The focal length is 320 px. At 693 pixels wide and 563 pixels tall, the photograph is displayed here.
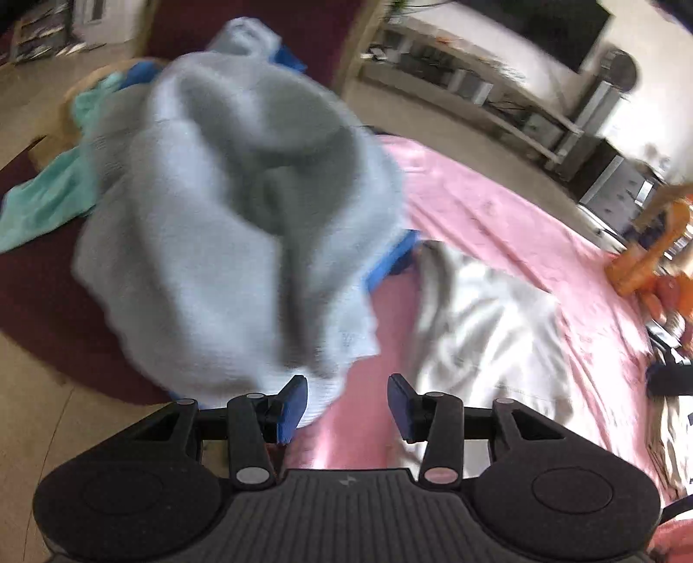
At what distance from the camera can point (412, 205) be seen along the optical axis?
407 mm

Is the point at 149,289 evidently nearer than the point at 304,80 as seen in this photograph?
Yes

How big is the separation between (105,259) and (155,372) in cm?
6.5

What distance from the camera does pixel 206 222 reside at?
0.133 m

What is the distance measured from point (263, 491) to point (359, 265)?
0.129m

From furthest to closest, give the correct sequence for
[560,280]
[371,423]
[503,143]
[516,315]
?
[503,143], [560,280], [516,315], [371,423]

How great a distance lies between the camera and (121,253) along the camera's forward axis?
129 millimetres

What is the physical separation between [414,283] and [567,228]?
51.5 cm

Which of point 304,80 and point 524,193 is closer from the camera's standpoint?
point 304,80

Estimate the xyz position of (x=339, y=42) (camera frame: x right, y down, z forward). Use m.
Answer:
(-0.014, -0.332, 0.309)

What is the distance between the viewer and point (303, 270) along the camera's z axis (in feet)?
0.515

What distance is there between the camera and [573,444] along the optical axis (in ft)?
0.198

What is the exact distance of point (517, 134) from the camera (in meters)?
1.836

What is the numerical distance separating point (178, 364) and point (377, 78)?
7.855 feet

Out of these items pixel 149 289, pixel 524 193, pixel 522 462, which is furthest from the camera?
pixel 524 193

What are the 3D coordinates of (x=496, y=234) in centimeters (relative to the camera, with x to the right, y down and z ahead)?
(21.9, -10.2, 43.7)

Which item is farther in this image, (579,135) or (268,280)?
(579,135)

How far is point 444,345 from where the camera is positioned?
0.266 m

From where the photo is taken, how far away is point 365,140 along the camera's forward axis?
16.5 cm

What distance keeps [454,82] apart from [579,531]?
92.57 inches

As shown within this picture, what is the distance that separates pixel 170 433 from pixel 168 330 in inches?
2.43

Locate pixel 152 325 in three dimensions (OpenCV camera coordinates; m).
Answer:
(-0.090, 0.011, 0.127)

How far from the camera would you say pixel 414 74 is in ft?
5.870
